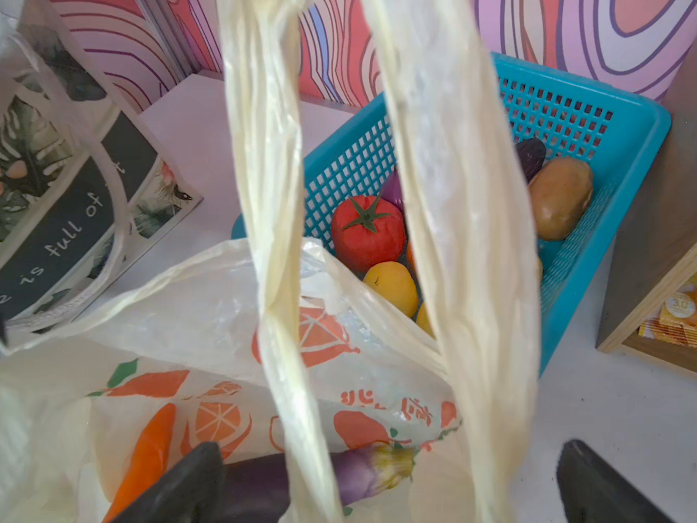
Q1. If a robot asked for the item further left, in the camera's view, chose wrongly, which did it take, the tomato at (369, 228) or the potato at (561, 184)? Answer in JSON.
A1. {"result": "the potato"}

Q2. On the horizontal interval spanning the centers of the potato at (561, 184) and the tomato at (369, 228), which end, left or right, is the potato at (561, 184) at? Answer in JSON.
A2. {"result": "right"}

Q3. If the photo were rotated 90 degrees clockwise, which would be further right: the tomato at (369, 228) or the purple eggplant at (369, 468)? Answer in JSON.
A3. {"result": "the tomato"}

